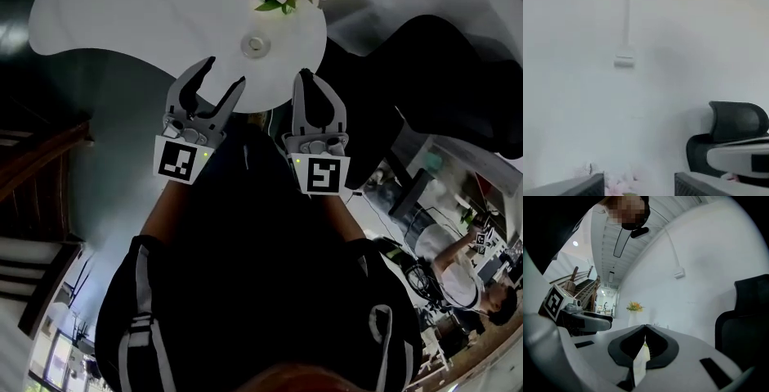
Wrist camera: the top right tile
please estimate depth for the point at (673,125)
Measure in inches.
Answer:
The depth is 24.6 in.
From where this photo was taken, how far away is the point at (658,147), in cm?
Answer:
I'd estimate 58.8 cm.
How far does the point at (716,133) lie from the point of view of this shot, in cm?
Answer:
The depth is 53.9 cm.
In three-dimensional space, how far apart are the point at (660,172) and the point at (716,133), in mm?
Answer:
Around 286 mm.
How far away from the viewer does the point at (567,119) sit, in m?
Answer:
Maybe 0.526 m.
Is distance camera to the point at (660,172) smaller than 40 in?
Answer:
Yes.
